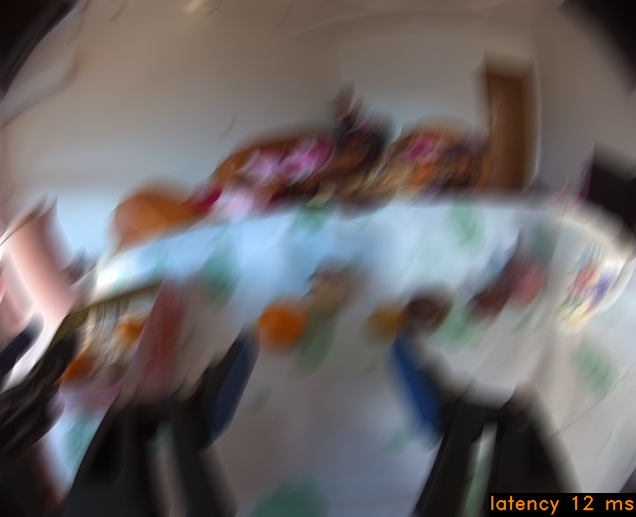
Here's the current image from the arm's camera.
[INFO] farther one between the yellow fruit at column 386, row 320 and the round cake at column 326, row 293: the round cake
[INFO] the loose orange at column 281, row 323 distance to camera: 18.6 centimetres
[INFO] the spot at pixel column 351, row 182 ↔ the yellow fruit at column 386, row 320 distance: 172.7 centimetres
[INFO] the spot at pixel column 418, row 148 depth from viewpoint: 281.2 centimetres
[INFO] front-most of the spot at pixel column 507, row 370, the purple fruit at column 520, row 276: the spot at pixel column 507, row 370
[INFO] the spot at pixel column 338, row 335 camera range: 19.9 centimetres
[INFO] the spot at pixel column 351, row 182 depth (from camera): 174.0 centimetres
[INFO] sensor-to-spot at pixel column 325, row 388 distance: 16.0 centimetres
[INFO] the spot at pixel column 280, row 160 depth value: 230.9 centimetres
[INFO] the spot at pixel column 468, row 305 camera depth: 20.2 centimetres
